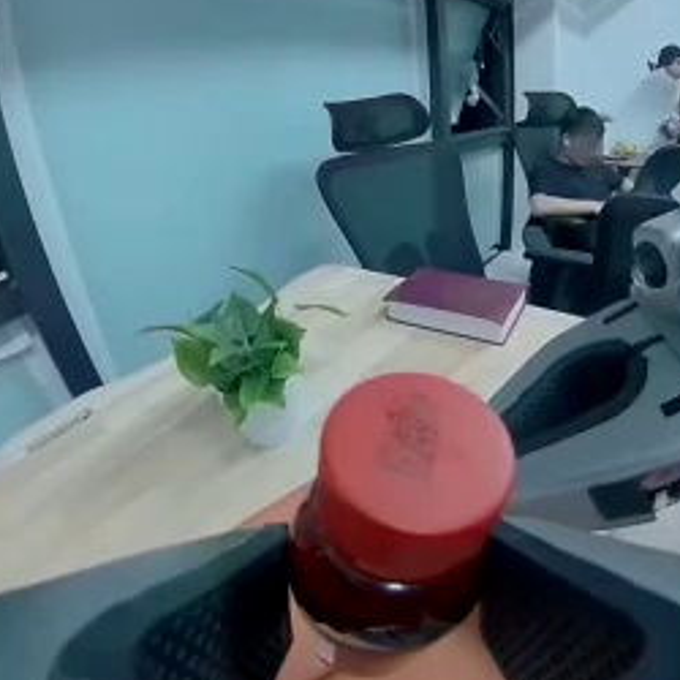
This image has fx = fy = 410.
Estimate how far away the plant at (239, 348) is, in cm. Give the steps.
Real size: about 12.3 cm
Edges: (195, 382), (281, 316)
Apparent size = sqrt((281 - 195)^2 + (382 - 316)^2) = 108 px
Distance = focal length * real size / apparent size = 410 * 12.3 / 108 = 46.7 cm
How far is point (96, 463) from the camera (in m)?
0.477
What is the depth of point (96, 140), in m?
0.795
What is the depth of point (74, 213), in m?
0.801
